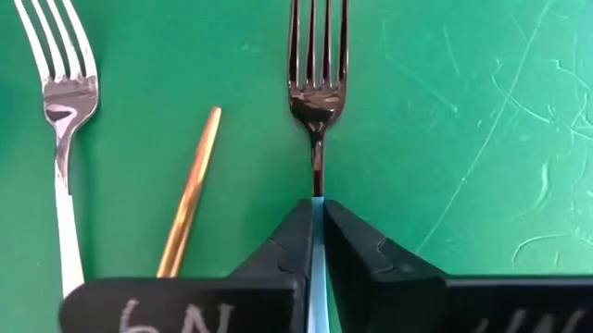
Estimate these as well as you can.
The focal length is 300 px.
How far into the scene is the blue-handled fork at (317, 111), counting from the camera?
A. 0.422 meters B. 0.206 meters C. 0.100 meters
C
I want to know how far point (134, 229) is from the camera.
A. 0.186 meters B. 0.105 meters
B
What's the camera's distance to point (558, 233)?
A. 0.174 meters B. 0.098 meters C. 0.031 meters D. 0.055 meters
B
Let me check the distance from point (501, 177) to the blue-handled fork at (317, 111).
A. 0.025 meters B. 0.066 meters C. 0.040 meters D. 0.107 meters
B
